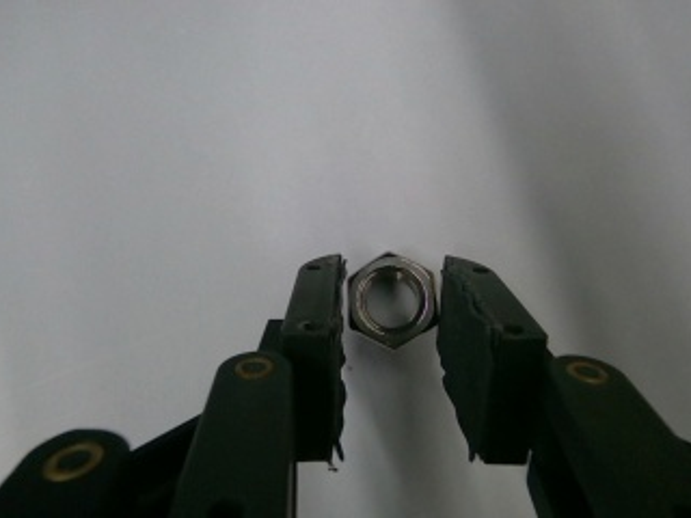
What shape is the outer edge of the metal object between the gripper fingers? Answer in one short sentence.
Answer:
Its outer edge is a hexagon.
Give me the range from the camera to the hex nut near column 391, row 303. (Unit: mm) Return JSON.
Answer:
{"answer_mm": 106}
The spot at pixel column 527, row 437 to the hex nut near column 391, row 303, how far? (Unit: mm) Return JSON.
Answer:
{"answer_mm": 42}
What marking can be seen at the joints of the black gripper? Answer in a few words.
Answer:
Brass-coloured rings
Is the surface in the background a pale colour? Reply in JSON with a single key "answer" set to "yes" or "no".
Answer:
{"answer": "yes"}
